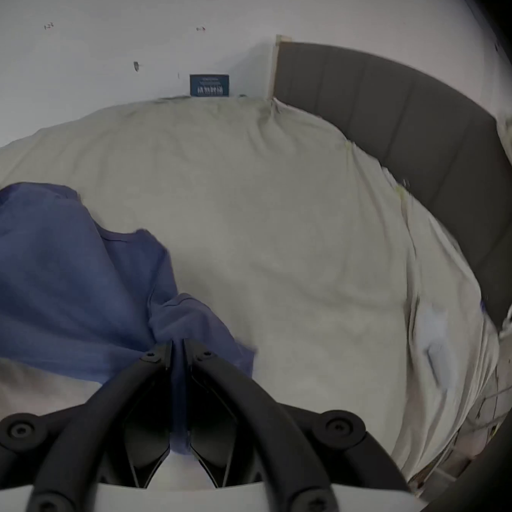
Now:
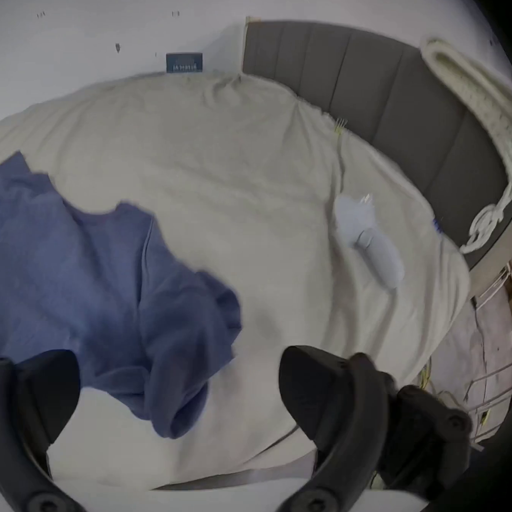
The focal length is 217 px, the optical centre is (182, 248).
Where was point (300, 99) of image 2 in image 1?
[351, 144]
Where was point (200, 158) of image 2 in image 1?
[286, 257]
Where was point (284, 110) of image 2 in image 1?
[342, 162]
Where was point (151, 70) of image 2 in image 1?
[174, 94]
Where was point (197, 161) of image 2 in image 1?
[284, 261]
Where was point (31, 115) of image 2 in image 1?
[40, 147]
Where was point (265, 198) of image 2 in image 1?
[359, 315]
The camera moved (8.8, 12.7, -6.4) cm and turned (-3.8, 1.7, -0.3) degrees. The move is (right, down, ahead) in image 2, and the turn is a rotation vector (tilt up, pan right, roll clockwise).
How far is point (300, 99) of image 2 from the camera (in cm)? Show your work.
Match in image 1: (351, 144)
Lens distortion: too large to triangulate
Depth by eye ≈ 46.1 cm
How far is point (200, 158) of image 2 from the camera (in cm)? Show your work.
Match in image 1: (286, 257)
Lens distortion: too large to triangulate
Depth by eye ≈ 30.2 cm
